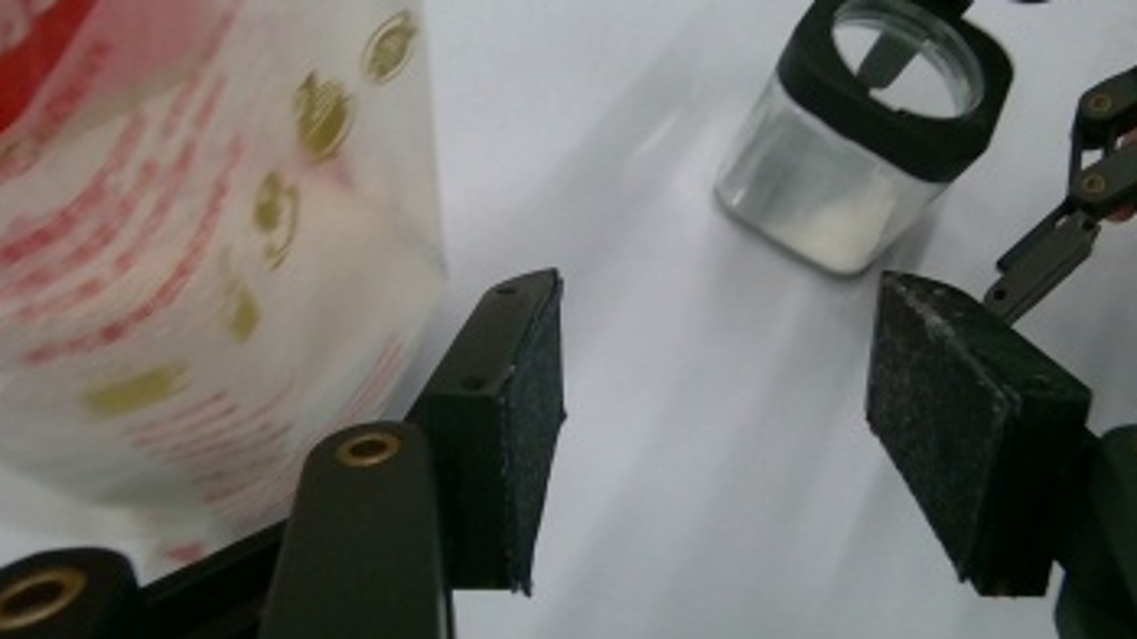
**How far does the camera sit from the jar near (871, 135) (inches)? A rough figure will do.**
9 inches or so.

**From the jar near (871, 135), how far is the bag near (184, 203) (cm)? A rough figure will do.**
Looks like 19 centimetres.

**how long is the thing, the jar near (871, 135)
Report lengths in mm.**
Around 102 millimetres long.

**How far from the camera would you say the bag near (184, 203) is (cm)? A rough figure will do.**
It's about 10 centimetres away.

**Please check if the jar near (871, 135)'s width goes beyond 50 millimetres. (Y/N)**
Y.

